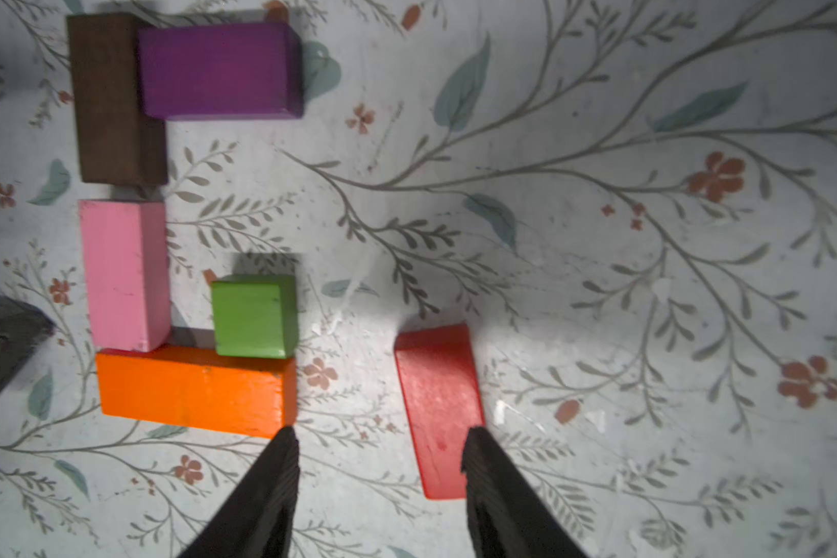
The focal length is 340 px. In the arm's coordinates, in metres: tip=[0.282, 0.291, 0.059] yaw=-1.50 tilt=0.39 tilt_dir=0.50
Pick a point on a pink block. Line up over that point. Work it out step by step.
Pink block: pixel (123, 228)
Spot straight below the gripper: (403, 383)
Offset right in the image ≈ -0.117 m
Offset up in the image ≈ 0.052 m
Image right, in the arm's axes = (cos(yaw), sin(yaw)) = (cos(-1.50), sin(-1.50)) = (0.071, -0.997)
Image up, in the arm's axes = (-sin(yaw), cos(yaw)) = (0.997, 0.071)
Move = offset right × image right + offset up × image up = -0.117 × (0.071, -0.997) + 0.052 × (0.997, 0.071) = (0.044, 0.120) m
Goal = tip + move = (0.282, 0.291) + (0.044, 0.120) = (0.326, 0.411) m
Length of the move = √(0.044² + 0.120²) = 0.128 m
Lined up before the move (within 0.02 m)? 0.128 ≥ 0.02, so no
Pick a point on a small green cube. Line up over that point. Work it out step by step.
Small green cube: pixel (253, 301)
Spot straight below the gripper: (403, 383)
Offset right in the image ≈ -0.059 m
Offset up in the image ≈ 0.026 m
Image right, in the arm's axes = (cos(yaw), sin(yaw)) = (cos(-1.50), sin(-1.50)) = (0.071, -0.997)
Image up, in the arm's axes = (-sin(yaw), cos(yaw)) = (0.997, 0.071)
Move = offset right × image right + offset up × image up = -0.059 × (0.071, -0.997) + 0.026 × (0.997, 0.071) = (0.022, 0.061) m
Goal = tip + move = (0.282, 0.291) + (0.022, 0.061) = (0.304, 0.352) m
Length of the move = √(0.022² + 0.061²) = 0.065 m
Lined up before the move (within 0.02 m)? 0.065 ≥ 0.02, so no
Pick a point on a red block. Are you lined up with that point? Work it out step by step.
Red block: pixel (433, 354)
Spot straight below the gripper: (403, 383)
Offset right in the image ≈ 0.011 m
Offset up in the image ≈ 0.010 m
Image right, in the arm's axes = (cos(yaw), sin(yaw)) = (cos(-1.50), sin(-1.50)) = (0.071, -0.997)
Image up, in the arm's axes = (-sin(yaw), cos(yaw)) = (0.997, 0.071)
Move = offset right × image right + offset up × image up = 0.011 × (0.071, -0.997) + 0.010 × (0.997, 0.071) = (0.011, -0.010) m
Goal = tip + move = (0.282, 0.291) + (0.011, -0.010) = (0.293, 0.281) m
Length of the move = √(0.011² + (-0.010)²) = 0.015 m
Lined up (within 0.02 m)? 0.015 < 0.02, so yes
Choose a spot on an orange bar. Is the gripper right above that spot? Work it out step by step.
Orange bar: pixel (181, 386)
Spot straight below the gripper: (403, 383)
Offset right in the image ≈ -0.097 m
Offset up in the image ≈ -0.012 m
Image right, in the arm's axes = (cos(yaw), sin(yaw)) = (cos(-1.50), sin(-1.50)) = (0.071, -0.997)
Image up, in the arm's axes = (-sin(yaw), cos(yaw)) = (0.997, 0.071)
Move = offset right × image right + offset up × image up = -0.097 × (0.071, -0.997) + (-0.012) × (0.997, 0.071) = (-0.019, 0.096) m
Goal = tip + move = (0.282, 0.291) + (-0.019, 0.096) = (0.263, 0.387) m
Length of the move = √((-0.019)² + 0.096²) = 0.098 m
Lined up (within 0.02 m)? 0.098 ≥ 0.02, so no
